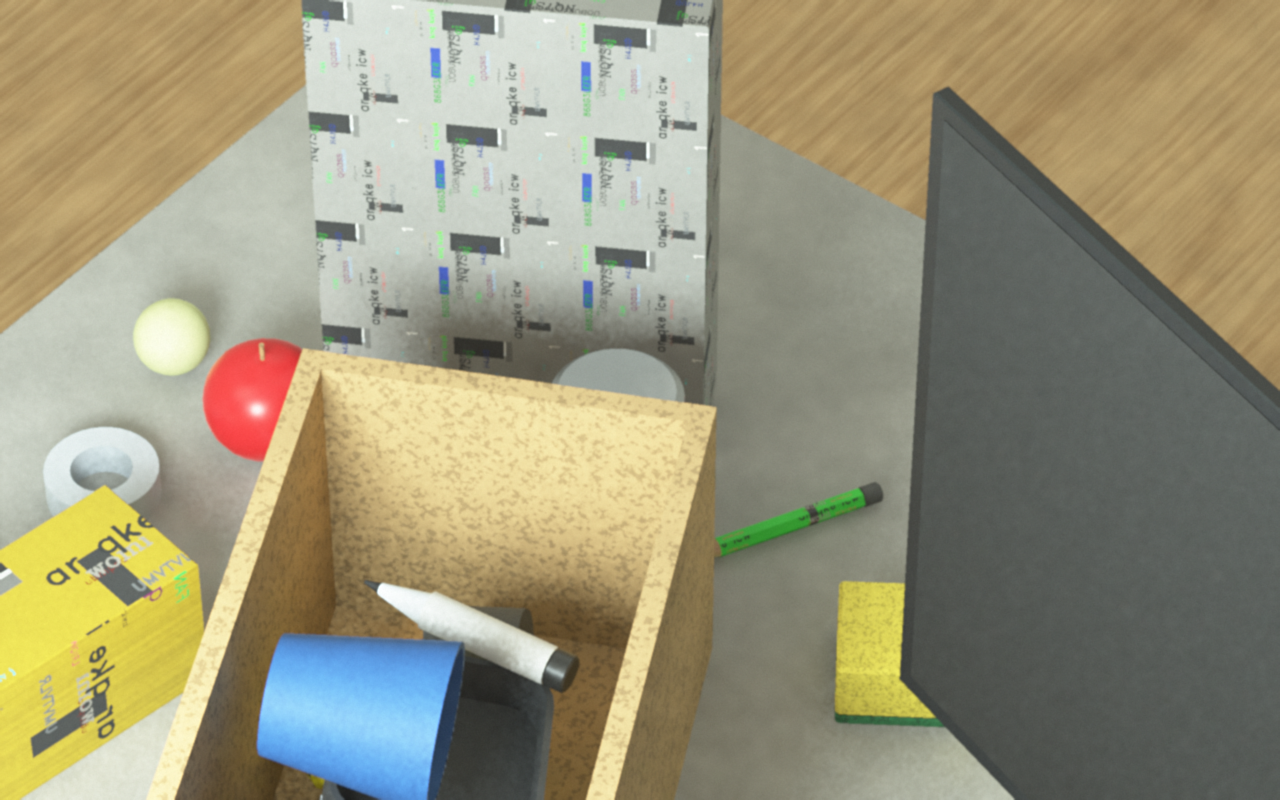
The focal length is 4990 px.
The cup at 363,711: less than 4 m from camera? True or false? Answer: True
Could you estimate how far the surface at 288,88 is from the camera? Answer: 4.06 m
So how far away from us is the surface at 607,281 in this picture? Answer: 2.47 m
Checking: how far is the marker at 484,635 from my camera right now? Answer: 2.30 m
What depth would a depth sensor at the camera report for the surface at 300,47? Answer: 4.09 m
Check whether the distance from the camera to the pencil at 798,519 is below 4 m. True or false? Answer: True
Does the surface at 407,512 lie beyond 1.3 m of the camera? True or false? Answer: True
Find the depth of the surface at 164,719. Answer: 2.43 m
